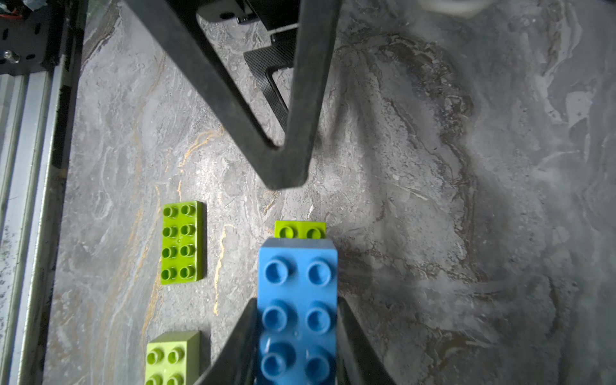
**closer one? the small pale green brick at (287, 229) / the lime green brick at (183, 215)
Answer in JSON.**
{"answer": "small pale green brick"}

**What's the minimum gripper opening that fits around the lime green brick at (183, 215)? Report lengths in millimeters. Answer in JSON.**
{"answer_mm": 35}

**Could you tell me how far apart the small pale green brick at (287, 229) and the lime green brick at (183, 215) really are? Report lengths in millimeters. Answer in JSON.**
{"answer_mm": 105}

